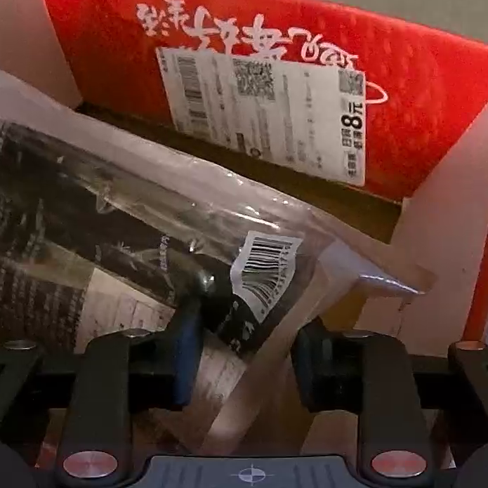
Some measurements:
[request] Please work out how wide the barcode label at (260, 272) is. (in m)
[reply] It's about 0.015 m across.
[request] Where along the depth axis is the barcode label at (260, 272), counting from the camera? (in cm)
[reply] Somewhere near 13.4 cm.
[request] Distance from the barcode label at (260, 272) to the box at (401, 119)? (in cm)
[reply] Close to 15.6 cm.
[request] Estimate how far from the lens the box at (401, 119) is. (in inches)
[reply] 10.1 in, roughly.
